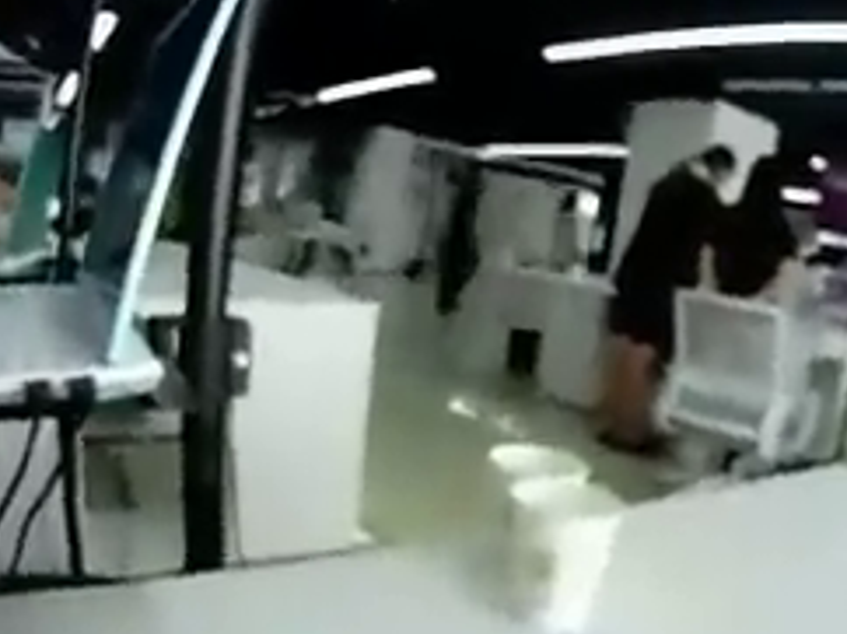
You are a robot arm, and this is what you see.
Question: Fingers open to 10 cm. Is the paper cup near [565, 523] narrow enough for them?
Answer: yes

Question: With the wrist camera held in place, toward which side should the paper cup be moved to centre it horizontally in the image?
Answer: left

